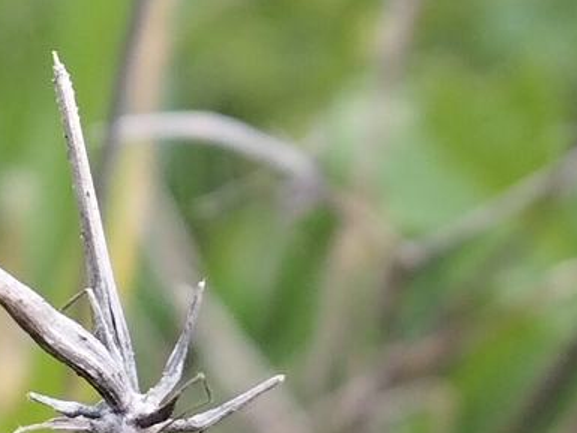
> how far apart the spiky dried bract at <32, 313> and the pointed spike at <92, 226>
In centimetres, please.
1.1 cm
> What distance separates the spiky dried bract at <32, 313> from the camera?
A) 17.2 cm
B) 32.8 cm
A
> What's the camera depth reading for the pointed spike at <92, 226>?
A) 11.3 cm
B) 28.1 cm
C) 7.2 cm
D) 17.8 cm
D
> How far off is the point at <143, 426> from whoever took this picture?
A) 17.7 cm
B) 12.4 cm
A
